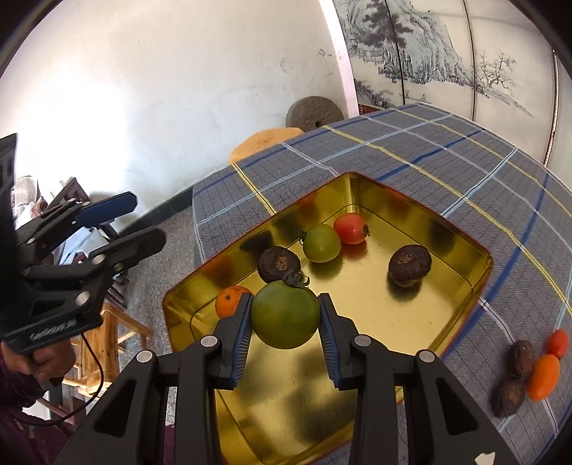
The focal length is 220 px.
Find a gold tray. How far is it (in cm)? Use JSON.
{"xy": [285, 414], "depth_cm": 13.9}
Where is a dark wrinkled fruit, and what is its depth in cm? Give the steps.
Position in the image: (277, 262)
Edge pixels: (257, 269), (297, 256)
Size in the image = √((297 - 257)² + (269 - 256)²) = 42 px
True size ≈ 3.8 cm
Distance = focal length × true size / size in the image = 220 × 3.8 / 42 = 19.9 cm
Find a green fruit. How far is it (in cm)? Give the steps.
Position in the image: (322, 244)
Edge pixels: (312, 226), (329, 261)
Size in the image = √((329 - 312)² + (261 - 226)²) = 39 px
True size ≈ 3.6 cm
Distance = focal length × true size / size in the image = 220 × 3.6 / 39 = 20.3 cm
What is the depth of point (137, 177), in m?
1.293
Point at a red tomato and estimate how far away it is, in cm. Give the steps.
Position in the image: (350, 226)
Edge pixels: (343, 214), (360, 242)
Size in the image = √((360 - 343)² + (242 - 214)²) = 33 px
True size ≈ 3.2 cm
Distance = focal length × true size / size in the image = 220 × 3.2 / 33 = 21.3 cm
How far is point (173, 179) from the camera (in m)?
1.447
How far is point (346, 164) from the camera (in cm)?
32.3
